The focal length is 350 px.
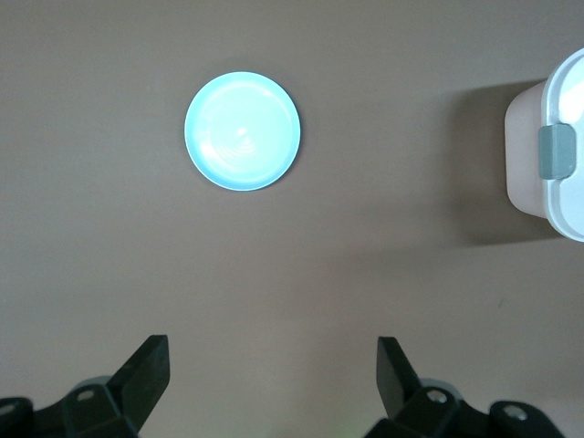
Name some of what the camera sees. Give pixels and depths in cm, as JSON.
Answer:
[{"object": "blue plate", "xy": [242, 130], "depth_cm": 57.4}, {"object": "white box", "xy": [562, 145], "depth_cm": 41.8}]

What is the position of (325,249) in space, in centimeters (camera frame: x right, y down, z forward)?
(5.2, 4.6, 60.4)

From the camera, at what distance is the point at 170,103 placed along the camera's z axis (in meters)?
0.574

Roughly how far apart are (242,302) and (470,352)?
41.6cm

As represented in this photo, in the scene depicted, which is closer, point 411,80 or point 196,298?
point 411,80

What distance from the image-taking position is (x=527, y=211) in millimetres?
544

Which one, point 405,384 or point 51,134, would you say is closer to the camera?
point 405,384

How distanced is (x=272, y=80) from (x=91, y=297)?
1.608 ft

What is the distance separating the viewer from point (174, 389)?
2.124 feet

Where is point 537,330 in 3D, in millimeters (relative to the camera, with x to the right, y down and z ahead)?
(428, 190, 618)

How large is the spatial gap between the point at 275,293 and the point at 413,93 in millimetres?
403

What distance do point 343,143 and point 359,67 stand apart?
0.400 ft

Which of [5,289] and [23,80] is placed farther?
[5,289]

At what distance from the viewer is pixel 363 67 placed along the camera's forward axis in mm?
560

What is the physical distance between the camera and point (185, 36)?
0.559 meters

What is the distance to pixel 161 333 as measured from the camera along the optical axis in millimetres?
632

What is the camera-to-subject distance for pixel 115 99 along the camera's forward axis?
575 mm

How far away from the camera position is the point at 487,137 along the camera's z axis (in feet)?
1.876
